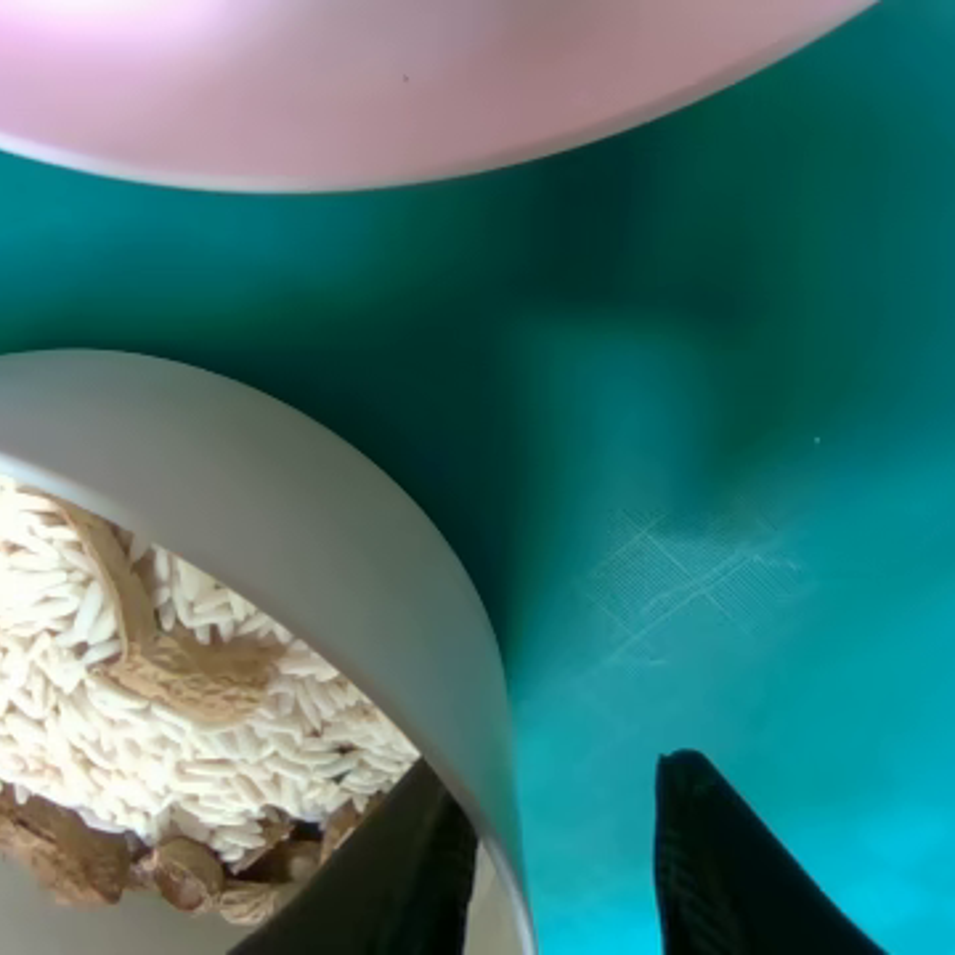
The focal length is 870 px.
Is the pink plate seen at [303, 78] left or right of the gripper, and by how much?
A: 25 millimetres to the left B: 25 millimetres to the right
A: 25 millimetres to the left
Give the along-axis distance from the fingertip plane to the pink plate seen at [303, 78].
A: 35 millimetres B: 53 millimetres C: 22 millimetres D: 83 millimetres
C: 22 millimetres
Do the fingers need to come up or go down in the wrist cam's view to aim at the pink plate seen at [303, 78]?
A: down B: up
B: up
